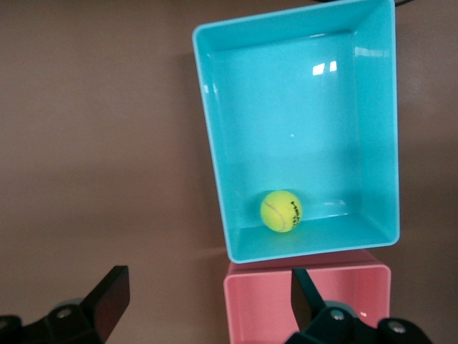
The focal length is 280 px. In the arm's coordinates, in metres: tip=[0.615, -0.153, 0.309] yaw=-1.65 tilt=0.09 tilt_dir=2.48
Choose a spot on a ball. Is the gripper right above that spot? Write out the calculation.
Ball: at (280, 207)
Going straight down, the gripper lands at: (231, 173)
Gap right in the picture ≈ 0.076 m
Gap up in the picture ≈ -0.043 m
Picture right, in the arm's axes = (cos(yaw), sin(yaw)) = (cos(-1.65), sin(-1.65)) = (-0.079, -0.997)
Picture up, in the arm's axes = (-sin(yaw), cos(yaw)) = (0.997, -0.079)
Move = gap right · picture right + gap up · picture up = 0.076 · (-0.079, -0.997) + (-0.043) · (0.997, -0.079) = (-0.049, -0.072) m
Target = tip + move = (0.615, -0.153) + (-0.049, -0.072) = (0.566, -0.225) m
Distance to move = √((-0.049)² + (-0.072)²) = 0.087 m
Lined up (within 0.02 m)? 0.087 ≥ 0.02, so no
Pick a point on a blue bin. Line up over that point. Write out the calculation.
Blue bin: at (298, 82)
Going straight down, the gripper lands at: (231, 173)
Gap right in the picture ≈ 0.106 m
Gap up in the picture ≈ 0.146 m
Picture right, in the arm's axes = (cos(yaw), sin(yaw)) = (cos(-1.65), sin(-1.65)) = (-0.079, -0.997)
Picture up, in the arm's axes = (-sin(yaw), cos(yaw)) = (0.997, -0.079)
Move = gap right · picture right + gap up · picture up = 0.106 · (-0.079, -0.997) + 0.146 · (0.997, -0.079) = (0.137, -0.117) m
Target = tip + move = (0.615, -0.153) + (0.137, -0.117) = (0.752, -0.270) m
Distance to move = √(0.137² + (-0.117)²) = 0.180 m
Already lined up (within 0.02 m)? 0.180 ≥ 0.02, so no
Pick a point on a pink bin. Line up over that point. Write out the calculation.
Pink bin: at (351, 277)
Going straight down, the gripper lands at: (231, 173)
Gap right in the picture ≈ 0.214 m
Gap up in the picture ≈ -0.195 m
Picture right, in the arm's axes = (cos(yaw), sin(yaw)) = (cos(-1.65), sin(-1.65)) = (-0.079, -0.997)
Picture up, in the arm's axes = (-sin(yaw), cos(yaw)) = (0.997, -0.079)
Move = gap right · picture right + gap up · picture up = 0.214 · (-0.079, -0.997) + (-0.195) · (0.997, -0.079) = (-0.211, -0.198) m
Target = tip + move = (0.615, -0.153) + (-0.211, -0.198) = (0.404, -0.351) m
Distance to move = √((-0.211)² + (-0.198)²) = 0.289 m
Already lined up (within 0.02 m)? 0.289 ≥ 0.02, so no
